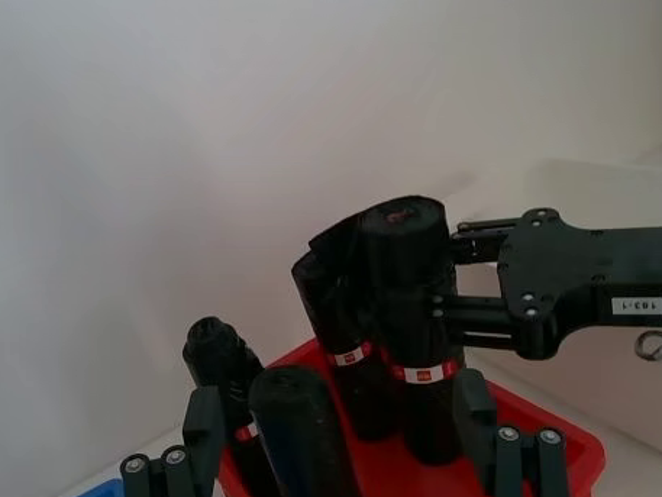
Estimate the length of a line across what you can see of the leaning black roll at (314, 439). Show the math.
True size ≈ 3.9 cm
Opposite edges: (267, 456), (341, 431)
Size in the image = √((341 - 267)² + (456 - 431)²) = 78 px
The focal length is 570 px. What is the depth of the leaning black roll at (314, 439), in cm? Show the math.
Depth = focal length × true size / size in the image = 570 × 3.9 / 78 = 28.5 cm
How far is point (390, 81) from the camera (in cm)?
58.8
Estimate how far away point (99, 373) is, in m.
0.492
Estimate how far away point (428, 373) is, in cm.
30.3
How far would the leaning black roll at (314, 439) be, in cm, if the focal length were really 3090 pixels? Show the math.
Depth = focal length × true size / size in the image = 3090 × 3.9 / 78 = 154.5 cm
